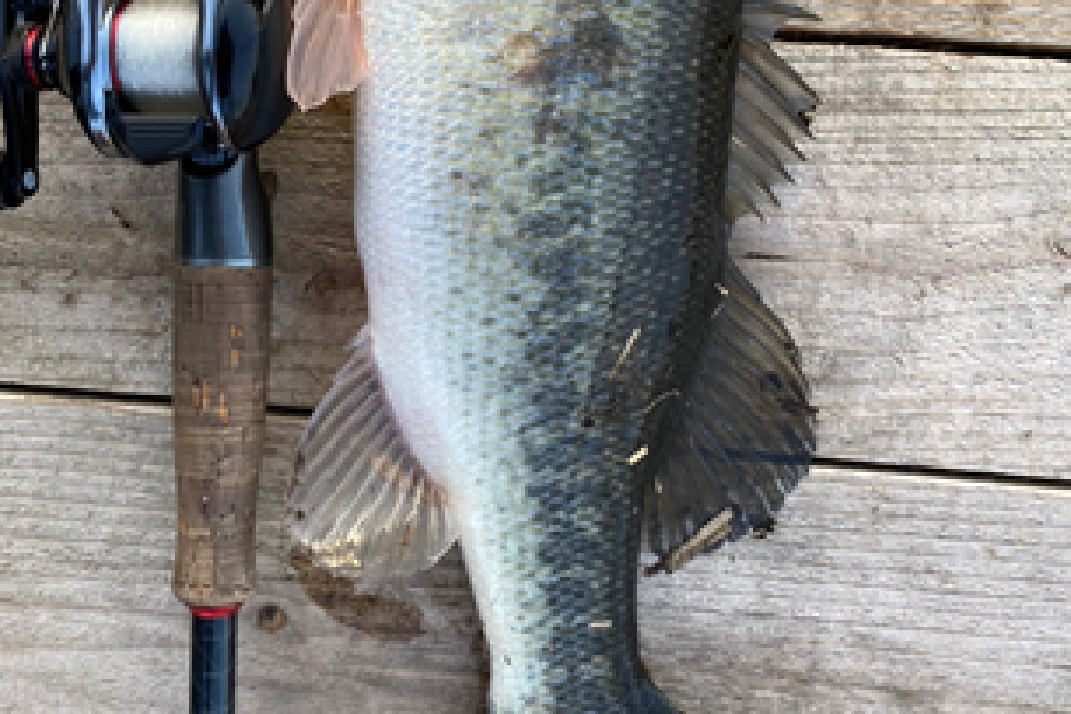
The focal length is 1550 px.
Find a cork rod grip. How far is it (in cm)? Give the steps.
Location: (218, 428)
Edges: (215, 607), (222, 267)
Span in pixels = √((222 − 215)² + (607 − 267)²) = 340 px
True span ≈ 9.4 cm
Distance from the camera = focal length × true span ÷ span in pixels = 1550 × 9.4 ÷ 340 = 42.9 cm
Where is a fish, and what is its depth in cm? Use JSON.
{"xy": [551, 183], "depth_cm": 39.8}
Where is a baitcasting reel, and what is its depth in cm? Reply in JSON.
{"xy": [99, 15], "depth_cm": 38.2}
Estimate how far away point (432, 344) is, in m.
0.414
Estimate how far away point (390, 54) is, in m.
0.404
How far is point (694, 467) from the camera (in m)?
0.445
